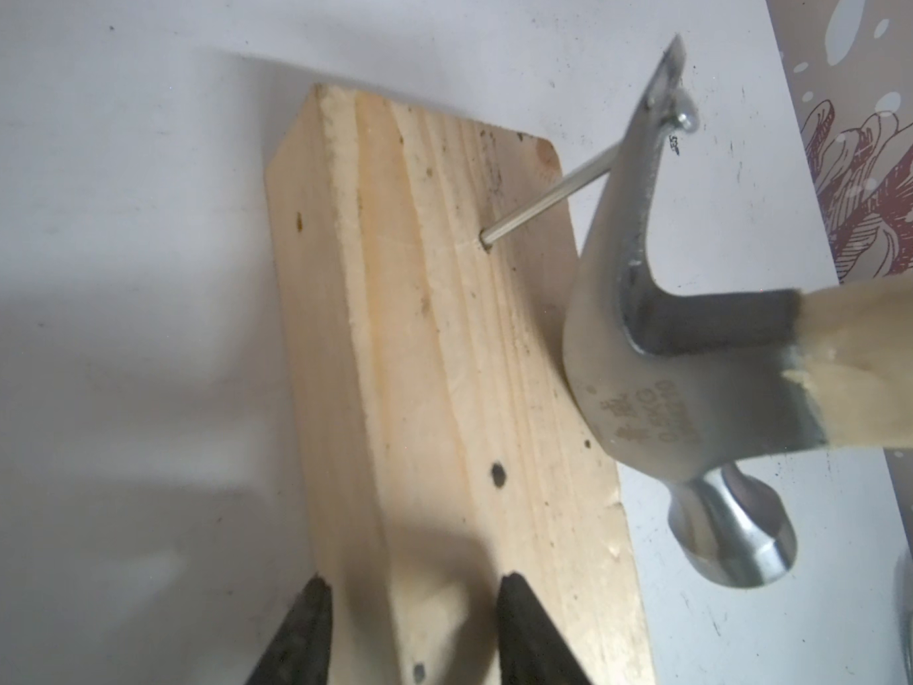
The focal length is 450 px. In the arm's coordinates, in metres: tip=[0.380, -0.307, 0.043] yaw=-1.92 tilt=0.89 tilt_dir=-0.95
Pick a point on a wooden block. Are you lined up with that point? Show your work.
Wooden block: at (460, 480)
Going straight down, the gripper lands at: (411, 595)
Gap right in the image ≈ 0.007 m
Gap up in the image ≈ 0.023 m
Image right, in the arm's axes = (cos(yaw), sin(yaw)) = (cos(-1.92), sin(-1.92)) = (-0.342, -0.940)
Image up, in the arm's axes = (-sin(yaw), cos(yaw)) = (0.940, -0.342)
Move = gap right × image right + gap up × image up = 0.007 × (-0.342, -0.940) + 0.023 × (0.940, -0.342) = (0.019, -0.014) m
Target = tip + move = (0.380, -0.307) + (0.019, -0.014) = (0.399, -0.321) m
Length of the move = √(0.019² + (-0.014)²) = 0.024 m
Lined up (within 0.02 m)? 0.024 ≥ 0.02, so no
